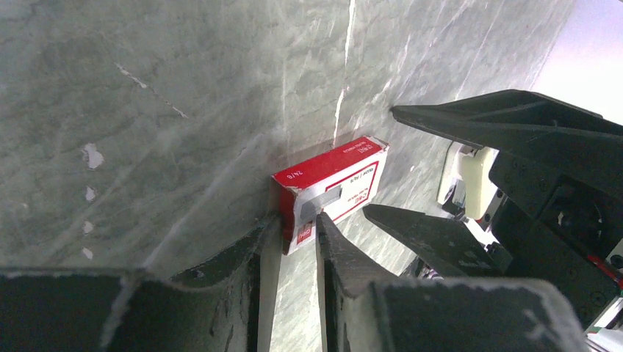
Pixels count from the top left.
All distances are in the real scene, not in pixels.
Pixel (x=585, y=95) and pixel (x=511, y=180) sit about 56.8 cm from each other.
Pixel (x=516, y=135) and pixel (x=436, y=210) sit about 31.1 cm from each other.
Pixel (x=145, y=33) and pixel (x=199, y=195) sit about 5.4 cm from each other.
